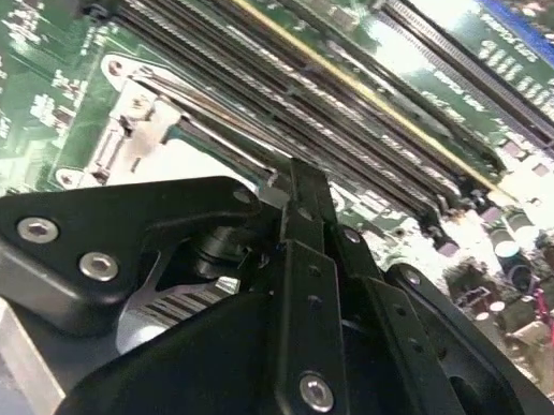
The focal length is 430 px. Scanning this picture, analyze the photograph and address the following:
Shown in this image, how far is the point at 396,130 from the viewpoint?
0.496 feet

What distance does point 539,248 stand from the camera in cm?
17.8

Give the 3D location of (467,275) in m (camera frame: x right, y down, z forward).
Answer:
(0.084, 0.030, 0.188)

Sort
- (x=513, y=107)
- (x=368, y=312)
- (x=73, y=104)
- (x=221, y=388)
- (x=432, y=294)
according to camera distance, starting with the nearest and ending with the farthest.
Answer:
(x=221, y=388)
(x=368, y=312)
(x=432, y=294)
(x=513, y=107)
(x=73, y=104)

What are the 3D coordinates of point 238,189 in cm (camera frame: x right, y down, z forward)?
(-1.0, -0.5, 11.5)

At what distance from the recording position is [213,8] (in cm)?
13.2

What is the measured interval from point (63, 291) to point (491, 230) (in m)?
0.16

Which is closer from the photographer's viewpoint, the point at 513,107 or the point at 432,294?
the point at 432,294

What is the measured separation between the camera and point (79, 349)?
0.07m

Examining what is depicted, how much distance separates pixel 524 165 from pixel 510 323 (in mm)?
77

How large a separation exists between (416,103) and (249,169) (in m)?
0.06

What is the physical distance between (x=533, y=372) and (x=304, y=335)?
0.525ft

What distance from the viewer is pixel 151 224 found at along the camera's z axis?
8.7cm

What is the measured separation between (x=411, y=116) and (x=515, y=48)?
0.04 meters

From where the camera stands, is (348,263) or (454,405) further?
(348,263)

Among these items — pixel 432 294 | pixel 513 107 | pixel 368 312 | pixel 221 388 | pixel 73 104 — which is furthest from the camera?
pixel 73 104

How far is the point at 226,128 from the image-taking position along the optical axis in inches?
6.10

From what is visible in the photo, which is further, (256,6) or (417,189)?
(417,189)

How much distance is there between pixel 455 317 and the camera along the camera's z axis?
0.11 m

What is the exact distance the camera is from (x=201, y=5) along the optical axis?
13.2 cm

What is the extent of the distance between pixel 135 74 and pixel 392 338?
120mm

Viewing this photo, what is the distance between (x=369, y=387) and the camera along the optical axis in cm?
7.7

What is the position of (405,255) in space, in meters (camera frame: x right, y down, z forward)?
(0.056, 0.021, 0.186)
